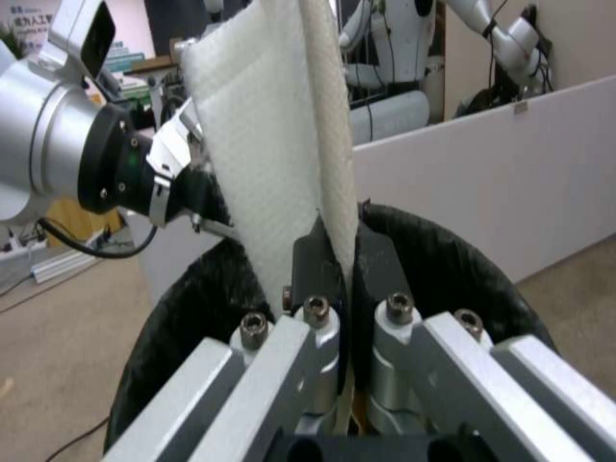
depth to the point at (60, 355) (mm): 1053
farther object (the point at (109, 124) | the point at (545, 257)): point at (545, 257)
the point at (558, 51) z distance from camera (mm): 1424
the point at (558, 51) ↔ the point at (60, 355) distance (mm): 2227
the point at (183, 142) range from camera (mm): 275
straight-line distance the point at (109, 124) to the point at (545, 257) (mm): 1139
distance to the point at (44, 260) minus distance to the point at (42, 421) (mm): 845
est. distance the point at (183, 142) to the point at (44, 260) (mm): 1938
